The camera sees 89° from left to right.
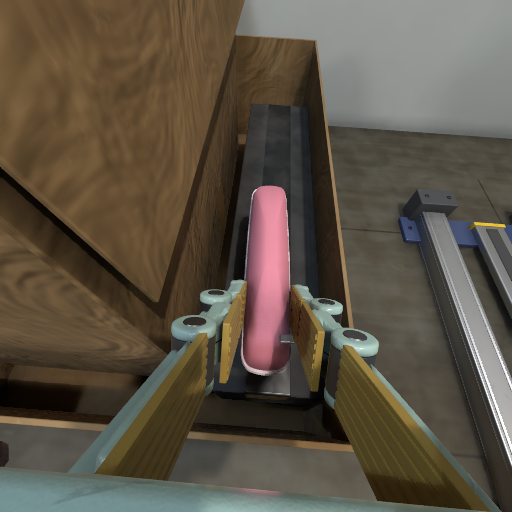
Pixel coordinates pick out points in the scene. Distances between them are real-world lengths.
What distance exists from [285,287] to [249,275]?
0.103 ft

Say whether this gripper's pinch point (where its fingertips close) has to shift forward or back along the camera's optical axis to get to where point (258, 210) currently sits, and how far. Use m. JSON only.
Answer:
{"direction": "forward", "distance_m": 0.056}

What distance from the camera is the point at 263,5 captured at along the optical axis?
518 millimetres

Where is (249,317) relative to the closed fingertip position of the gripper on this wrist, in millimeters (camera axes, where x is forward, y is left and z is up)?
(3, 14, -5)

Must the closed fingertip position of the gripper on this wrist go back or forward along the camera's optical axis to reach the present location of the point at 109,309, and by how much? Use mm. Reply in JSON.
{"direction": "back", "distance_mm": 67}

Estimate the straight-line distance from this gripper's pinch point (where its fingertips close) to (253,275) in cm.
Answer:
3.3

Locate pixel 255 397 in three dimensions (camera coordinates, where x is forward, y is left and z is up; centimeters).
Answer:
(28.7, 0.1, -15.5)

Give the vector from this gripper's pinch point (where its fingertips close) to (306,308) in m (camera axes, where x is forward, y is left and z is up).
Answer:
(-0.037, -0.021, 0.009)

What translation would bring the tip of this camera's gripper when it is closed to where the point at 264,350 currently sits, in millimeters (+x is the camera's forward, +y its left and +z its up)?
(-6, 3, -27)

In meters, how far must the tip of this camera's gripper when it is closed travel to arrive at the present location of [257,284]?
0.023

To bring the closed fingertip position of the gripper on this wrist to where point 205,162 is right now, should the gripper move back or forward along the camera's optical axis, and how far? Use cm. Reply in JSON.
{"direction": "forward", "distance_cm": 10.7}

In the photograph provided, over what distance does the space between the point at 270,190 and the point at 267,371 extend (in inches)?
6.75

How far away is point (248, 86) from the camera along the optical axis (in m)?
0.579

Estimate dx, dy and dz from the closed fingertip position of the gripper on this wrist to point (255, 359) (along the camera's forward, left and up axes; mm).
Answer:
(-2, 10, -35)

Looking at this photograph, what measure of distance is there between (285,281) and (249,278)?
0.097 feet

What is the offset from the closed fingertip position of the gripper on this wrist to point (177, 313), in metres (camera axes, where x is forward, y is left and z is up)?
(0.043, 0.081, -0.011)

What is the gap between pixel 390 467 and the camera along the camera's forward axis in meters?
0.075

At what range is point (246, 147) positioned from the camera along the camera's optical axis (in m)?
0.452

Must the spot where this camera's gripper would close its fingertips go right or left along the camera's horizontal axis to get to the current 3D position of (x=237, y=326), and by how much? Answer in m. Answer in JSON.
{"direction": "left", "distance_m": 0.021}

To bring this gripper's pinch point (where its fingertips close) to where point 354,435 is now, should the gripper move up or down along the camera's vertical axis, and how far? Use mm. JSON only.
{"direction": "down", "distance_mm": 26}
